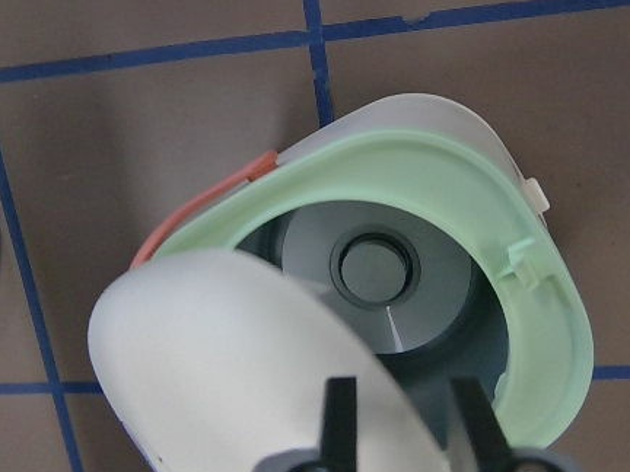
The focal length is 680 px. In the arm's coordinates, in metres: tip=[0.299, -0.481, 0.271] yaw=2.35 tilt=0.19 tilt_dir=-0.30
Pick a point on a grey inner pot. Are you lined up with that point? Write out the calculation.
Grey inner pot: at (378, 270)
Spot straight below the gripper: (443, 176)
Error right in the image ≈ -0.034 m
Error up in the image ≈ -0.040 m
Image right, in the arm's axes = (cos(yaw), sin(yaw)) = (cos(2.35), sin(2.35)) = (-0.703, 0.711)
Image up, in the arm's axes = (-sin(yaw), cos(yaw)) = (-0.711, -0.703)
Move = error right × image right + error up × image up = -0.034 × (-0.703, 0.711) + (-0.040) × (-0.711, -0.703) = (0.052, 0.004) m
New position = tip + move = (0.299, -0.481) + (0.052, 0.004) = (0.351, -0.477) m
Distance to move = √(0.052² + 0.004²) = 0.052 m
Lined up (within 0.02 m)? 0.052 ≥ 0.02, so no
